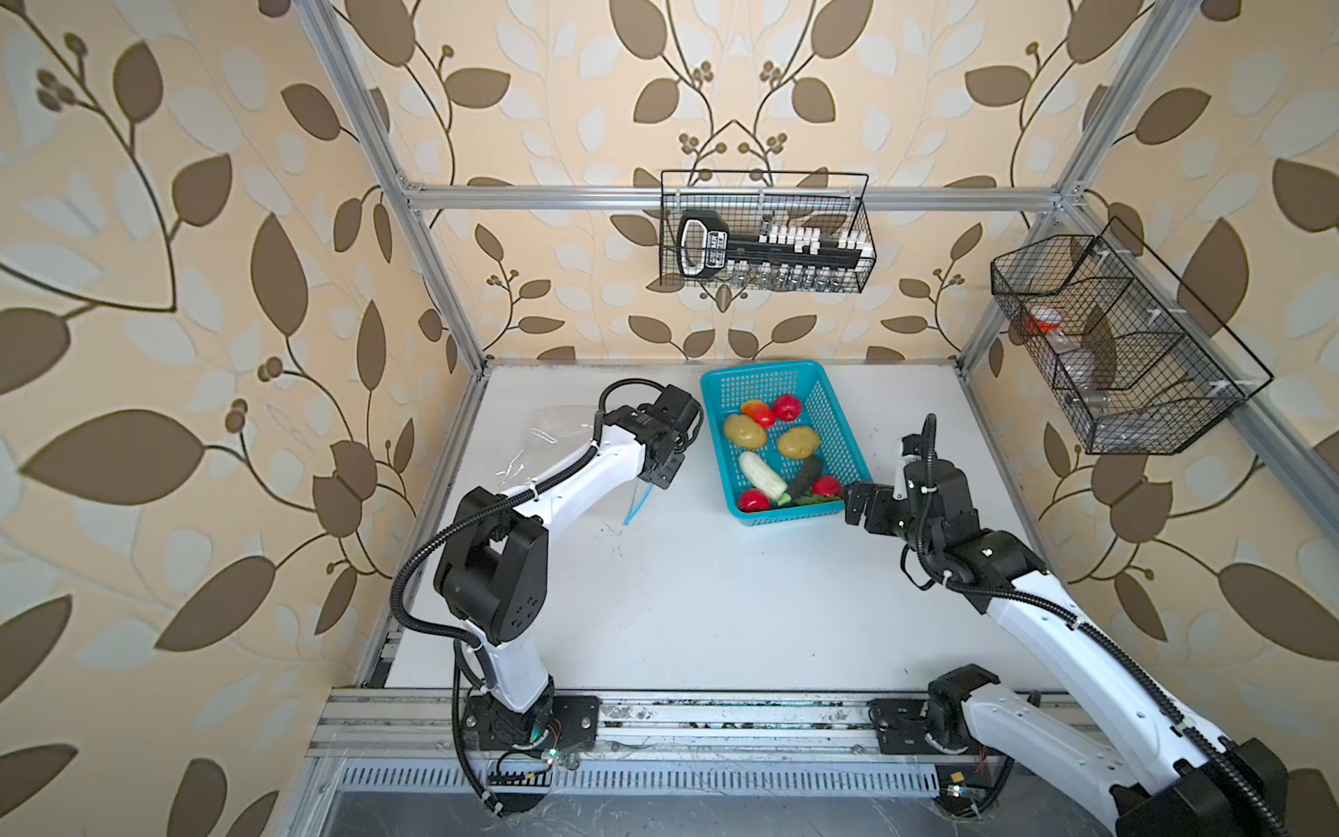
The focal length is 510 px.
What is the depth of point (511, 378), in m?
1.213
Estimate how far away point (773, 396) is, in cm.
111.8
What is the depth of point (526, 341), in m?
1.215
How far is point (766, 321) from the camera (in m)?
1.172
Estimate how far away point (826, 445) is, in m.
1.032
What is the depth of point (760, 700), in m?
0.783
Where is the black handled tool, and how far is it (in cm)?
(706, 244), 84.7 cm
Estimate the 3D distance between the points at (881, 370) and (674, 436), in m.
0.713
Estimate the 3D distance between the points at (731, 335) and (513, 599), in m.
0.853
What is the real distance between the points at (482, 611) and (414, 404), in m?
0.667
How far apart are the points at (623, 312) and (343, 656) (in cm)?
80.7
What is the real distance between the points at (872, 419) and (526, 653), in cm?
82.8
